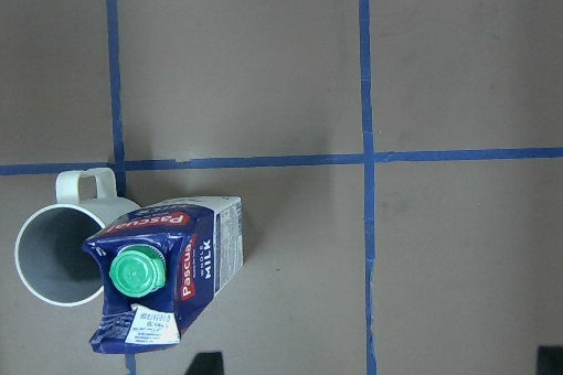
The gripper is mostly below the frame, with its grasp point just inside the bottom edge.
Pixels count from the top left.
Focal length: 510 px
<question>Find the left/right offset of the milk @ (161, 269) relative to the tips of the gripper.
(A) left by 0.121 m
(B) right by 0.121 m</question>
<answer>(A)</answer>
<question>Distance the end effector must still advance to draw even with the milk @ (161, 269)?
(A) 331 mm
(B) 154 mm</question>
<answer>(B)</answer>
